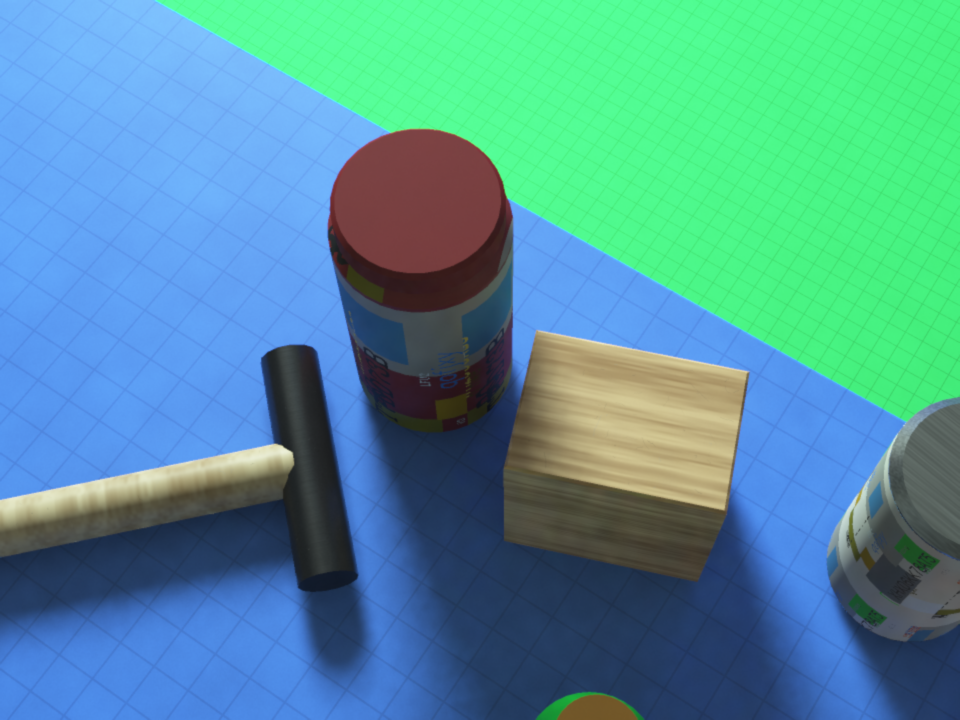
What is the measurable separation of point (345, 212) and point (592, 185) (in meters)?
1.152

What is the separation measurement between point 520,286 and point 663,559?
15.8 cm

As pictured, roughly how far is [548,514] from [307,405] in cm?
12.5

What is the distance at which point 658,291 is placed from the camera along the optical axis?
0.697 meters

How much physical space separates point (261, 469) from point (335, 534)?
4.5cm

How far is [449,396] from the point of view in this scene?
2.053 feet

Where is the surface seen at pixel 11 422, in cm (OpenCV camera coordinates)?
(-22.0, 2.9, 67.3)

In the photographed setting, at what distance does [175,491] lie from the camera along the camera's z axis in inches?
24.85

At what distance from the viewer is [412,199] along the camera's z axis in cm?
54.5

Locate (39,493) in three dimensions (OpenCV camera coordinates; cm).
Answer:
(-19.5, 5.9, 63.6)

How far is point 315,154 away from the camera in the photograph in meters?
0.733

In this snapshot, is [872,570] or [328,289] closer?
[872,570]

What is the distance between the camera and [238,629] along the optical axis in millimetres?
630

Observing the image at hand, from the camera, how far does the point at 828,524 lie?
64.6 cm

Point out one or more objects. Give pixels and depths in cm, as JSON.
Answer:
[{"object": "jar", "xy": [425, 276], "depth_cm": 53.2}]

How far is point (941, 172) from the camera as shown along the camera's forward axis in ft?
5.479

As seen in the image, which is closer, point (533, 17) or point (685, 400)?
point (685, 400)

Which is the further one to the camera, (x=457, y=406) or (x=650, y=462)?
(x=457, y=406)
